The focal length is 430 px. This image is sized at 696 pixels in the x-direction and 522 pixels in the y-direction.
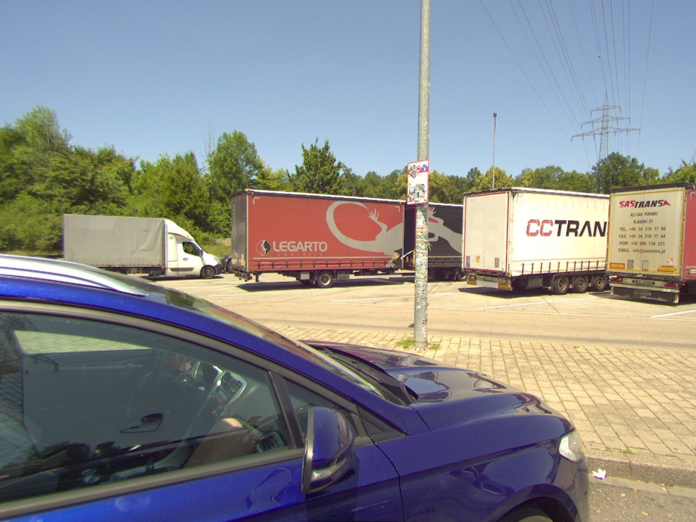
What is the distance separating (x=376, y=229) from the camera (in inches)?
803

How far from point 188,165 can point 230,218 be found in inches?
1086

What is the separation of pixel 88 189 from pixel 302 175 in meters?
18.7

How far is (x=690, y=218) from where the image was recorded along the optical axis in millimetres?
14032

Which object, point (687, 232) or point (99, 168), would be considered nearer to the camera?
point (687, 232)

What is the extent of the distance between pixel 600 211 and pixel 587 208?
0.95m

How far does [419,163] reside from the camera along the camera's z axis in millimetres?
6418

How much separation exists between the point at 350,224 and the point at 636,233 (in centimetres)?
1128

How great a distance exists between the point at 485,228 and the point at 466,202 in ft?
4.92

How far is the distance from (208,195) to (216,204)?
4975mm

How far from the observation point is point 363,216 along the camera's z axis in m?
20.1

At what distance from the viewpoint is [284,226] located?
1824 cm

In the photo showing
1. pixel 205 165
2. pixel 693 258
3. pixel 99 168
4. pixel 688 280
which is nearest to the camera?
pixel 693 258

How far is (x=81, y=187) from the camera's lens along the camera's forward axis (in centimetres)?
3759

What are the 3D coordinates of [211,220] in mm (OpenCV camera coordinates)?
(-12808, -3673, 40772)

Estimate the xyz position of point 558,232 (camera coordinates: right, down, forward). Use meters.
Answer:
(8.51, -1.11, 16.97)

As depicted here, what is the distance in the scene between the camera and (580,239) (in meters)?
17.6

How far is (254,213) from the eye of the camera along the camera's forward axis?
1758 cm

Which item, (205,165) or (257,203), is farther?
(205,165)

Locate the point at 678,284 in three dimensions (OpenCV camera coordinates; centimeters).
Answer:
(1298, 87, 1628)

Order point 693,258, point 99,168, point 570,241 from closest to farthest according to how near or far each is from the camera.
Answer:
point 693,258
point 570,241
point 99,168

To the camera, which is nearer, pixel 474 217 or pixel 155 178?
pixel 474 217

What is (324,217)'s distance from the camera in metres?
19.1
